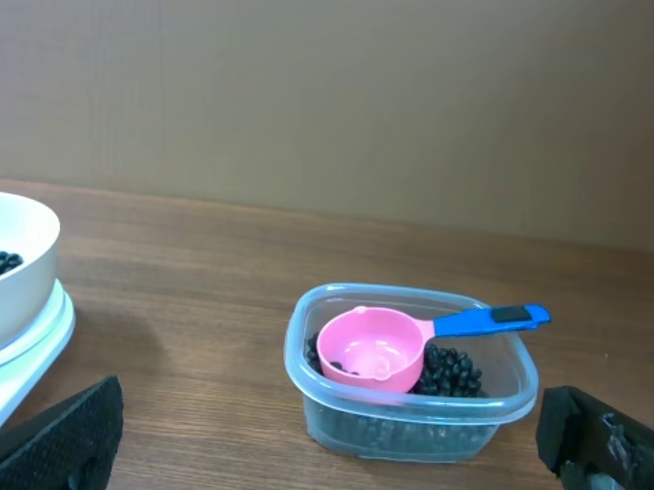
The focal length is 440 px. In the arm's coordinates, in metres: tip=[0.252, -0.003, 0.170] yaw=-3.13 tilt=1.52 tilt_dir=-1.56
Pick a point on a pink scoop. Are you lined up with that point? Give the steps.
Pink scoop: pixel (371, 350)
Where the gripper would land if lowered vertically: below the picture
Error right in the picture ~ 0.040 m
Error up in the picture ~ 0.178 m
Picture right, in the arm's axes = (cos(yaw), sin(yaw)) = (cos(-3.13), sin(-3.13)) = (-1.000, -0.012)
Picture up, in the arm's axes = (-sin(yaw), cos(yaw)) = (0.012, -1.000)
Move = error right * picture right + error up * picture up = 0.040 * (-1.000, -0.012) + 0.178 * (0.012, -1.000) = (-0.038, -0.178) m
Goal = tip + move = (0.252, -0.003) + (-0.038, -0.178) = (0.214, -0.181) m
Length of the move = sqrt((-0.038)**2 + (-0.178)**2) = 0.182 m
Lined up (within 0.02 m)? 0.182 >= 0.02, so no
